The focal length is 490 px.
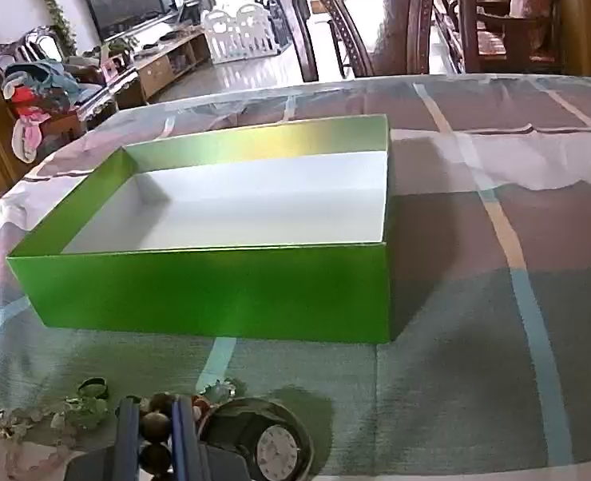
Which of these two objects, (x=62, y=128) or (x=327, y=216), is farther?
(x=62, y=128)

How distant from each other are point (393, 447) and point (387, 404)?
29 mm

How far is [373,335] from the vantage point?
294mm

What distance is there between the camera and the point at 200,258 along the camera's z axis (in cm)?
28.5

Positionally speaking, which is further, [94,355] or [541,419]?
[94,355]

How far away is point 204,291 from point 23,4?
3927mm

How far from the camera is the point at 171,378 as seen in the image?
0.979 ft

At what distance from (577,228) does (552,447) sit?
0.210 metres

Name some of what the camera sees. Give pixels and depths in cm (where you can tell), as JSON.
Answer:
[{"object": "white dial", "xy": [275, 447], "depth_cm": 22.1}, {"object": "brown bead bracelet", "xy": [159, 459]}]

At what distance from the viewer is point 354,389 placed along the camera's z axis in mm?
272

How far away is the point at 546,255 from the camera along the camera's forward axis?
34.3cm

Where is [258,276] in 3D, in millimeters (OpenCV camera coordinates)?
(-21, 20, 283)

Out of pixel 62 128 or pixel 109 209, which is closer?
pixel 109 209

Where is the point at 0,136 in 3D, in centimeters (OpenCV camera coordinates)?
(-196.2, -77.0, 288.1)

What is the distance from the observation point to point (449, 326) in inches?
11.89

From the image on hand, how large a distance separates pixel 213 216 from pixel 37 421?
0.256 m

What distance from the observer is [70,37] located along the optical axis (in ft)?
11.692

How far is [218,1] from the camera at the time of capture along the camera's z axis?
18.100 ft
